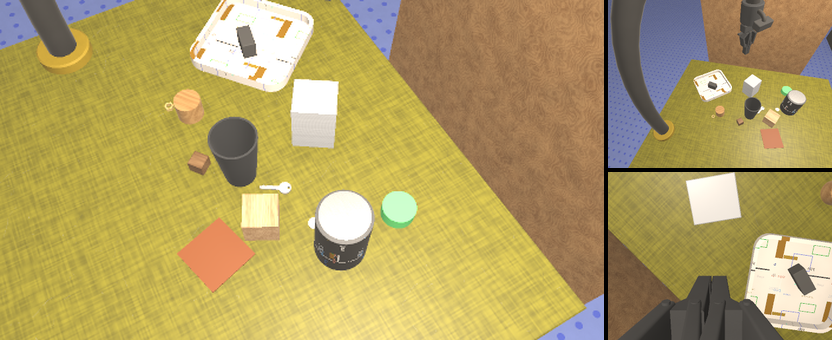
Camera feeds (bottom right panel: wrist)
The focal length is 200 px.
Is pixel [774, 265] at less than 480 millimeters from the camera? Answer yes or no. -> Yes
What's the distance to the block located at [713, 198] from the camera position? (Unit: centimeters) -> 25.8 centimeters
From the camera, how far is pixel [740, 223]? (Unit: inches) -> 14.1 inches
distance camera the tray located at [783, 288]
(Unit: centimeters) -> 38.5 centimeters
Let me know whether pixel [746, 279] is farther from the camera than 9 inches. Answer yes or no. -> Yes
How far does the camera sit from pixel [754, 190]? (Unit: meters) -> 0.342 meters
